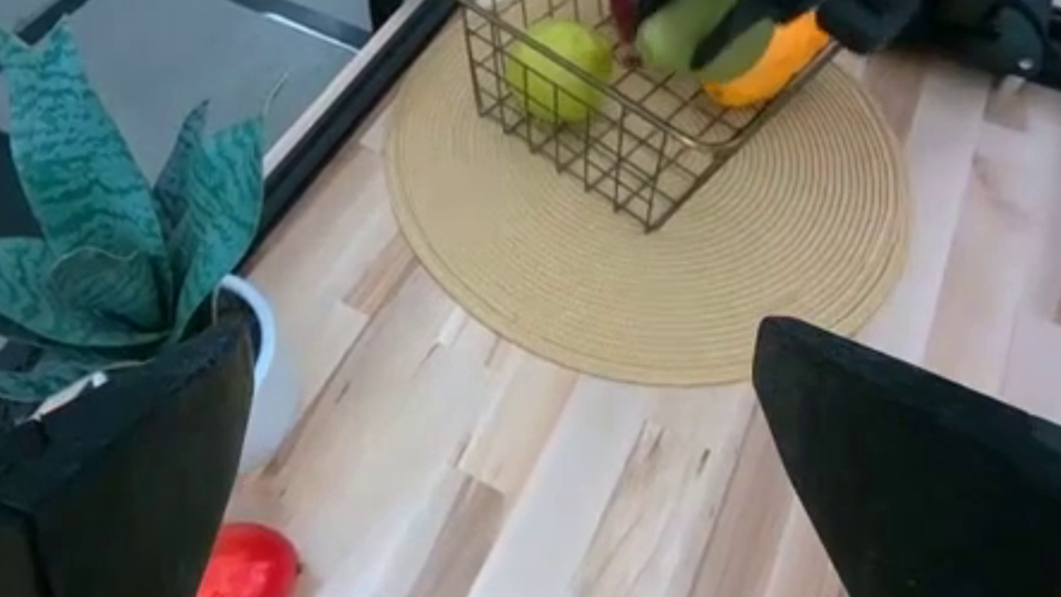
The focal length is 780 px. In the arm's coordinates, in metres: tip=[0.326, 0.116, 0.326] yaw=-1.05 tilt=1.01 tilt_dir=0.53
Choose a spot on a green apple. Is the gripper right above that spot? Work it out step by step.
Green apple: at (540, 77)
Where the gripper would land: below the picture
Offset right in the picture ~ 0.056 m
Offset up in the picture ~ 0.352 m
Picture right, in the arm's axes = (cos(yaw), sin(yaw)) = (cos(-1.05), sin(-1.05)) = (0.498, -0.867)
Picture up, in the arm's axes = (-sin(yaw), cos(yaw)) = (0.867, 0.498)
Move = offset right * picture right + offset up * picture up = 0.056 * (0.498, -0.867) + 0.352 * (0.867, 0.498) = (0.333, 0.127) m
Goal = tip + move = (0.326, 0.116) + (0.333, 0.127) = (0.659, 0.243) m
Distance to move = sqrt(0.333**2 + 0.127**2) = 0.356 m
Lined up (within 0.02 m)? 0.356 >= 0.02, so no
